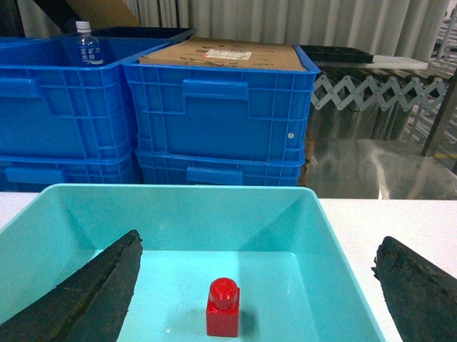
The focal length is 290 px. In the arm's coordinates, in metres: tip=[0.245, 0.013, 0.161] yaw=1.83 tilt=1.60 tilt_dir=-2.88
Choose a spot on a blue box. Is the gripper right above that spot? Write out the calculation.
Blue box: pixel (314, 214)
Where the gripper would land: below the picture
Error right in the picture ≈ 0.081 m
Error up in the picture ≈ 0.184 m
Picture right, in the arm's axes = (cos(yaw), sin(yaw)) = (cos(1.83), sin(1.83)) = (-0.256, 0.967)
Picture up, in the arm's axes = (-sin(yaw), cos(yaw)) = (-0.967, -0.256)
Move = error right · picture right + error up · picture up = 0.081 · (-0.256, 0.967) + 0.184 · (-0.967, -0.256) = (-0.199, 0.031) m
Goal = tip + move = (0.245, 0.013) + (-0.199, 0.031) = (0.046, 0.044) m
Length of the move = √((-0.199)² + 0.031²) = 0.201 m
Lined up (within 0.02 m)? 0.201 ≥ 0.02, so no
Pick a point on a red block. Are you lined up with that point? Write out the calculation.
Red block: pixel (223, 308)
Where the gripper would land: below the picture
Error right in the picture ≈ -0.017 m
Error up in the picture ≈ 0.093 m
Picture right, in the arm's axes = (cos(yaw), sin(yaw)) = (cos(1.83), sin(1.83)) = (-0.256, 0.967)
Picture up, in the arm's axes = (-sin(yaw), cos(yaw)) = (-0.967, -0.256)
Move = error right · picture right + error up · picture up = -0.017 · (-0.256, 0.967) + 0.093 · (-0.967, -0.256) = (-0.086, -0.040) m
Goal = tip + move = (0.245, 0.013) + (-0.086, -0.040) = (0.159, -0.027) m
Length of the move = √((-0.086)² + (-0.040)²) = 0.095 m
Lined up (within 0.02 m)? 0.095 ≥ 0.02, so no
